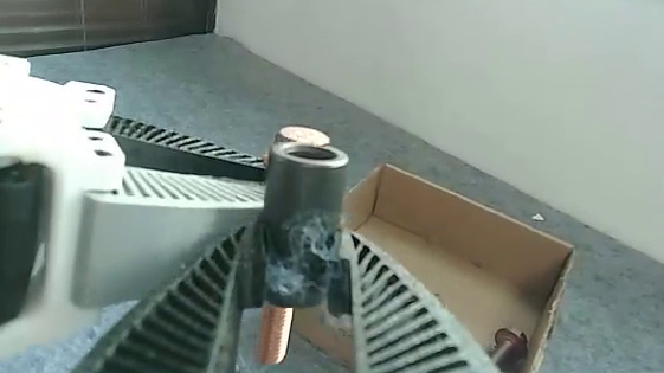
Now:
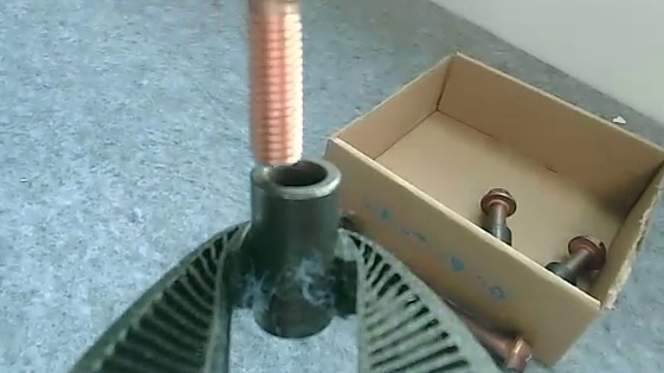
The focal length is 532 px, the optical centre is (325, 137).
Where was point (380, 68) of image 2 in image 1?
hidden
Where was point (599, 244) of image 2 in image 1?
[520, 335]
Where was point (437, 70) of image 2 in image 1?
[370, 178]
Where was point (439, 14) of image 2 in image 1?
[377, 125]
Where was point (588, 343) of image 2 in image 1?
out of view
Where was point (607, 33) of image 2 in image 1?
[520, 141]
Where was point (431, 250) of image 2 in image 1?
hidden
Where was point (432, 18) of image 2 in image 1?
[371, 128]
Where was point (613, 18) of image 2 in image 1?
[523, 127]
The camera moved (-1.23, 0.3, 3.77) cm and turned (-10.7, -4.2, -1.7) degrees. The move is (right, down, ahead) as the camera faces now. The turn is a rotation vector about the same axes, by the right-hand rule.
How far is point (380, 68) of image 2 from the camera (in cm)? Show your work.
Same point in image 1: hidden, so can't triangulate
Depth ≈ 46.7 cm
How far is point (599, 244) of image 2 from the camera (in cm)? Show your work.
Same point in image 1: (520, 335)
Lens distortion: small
Corrected for the turn = (520, 335) rotated by (10.7, 4.2, 1.7) degrees = (550, 238)
Disparity in x = 550 - 599 = -49 px
Pixels from centre = 550 - 325 = 225 px
Depth = (focal length * move right - pixels from centre * move ahead) / disparity = (532 * (-1.23) - 225 * 3.77) / (-49) = (-654.36 - 848.25) / (-49) = -1502.61 / (-49) = 30.7 cm
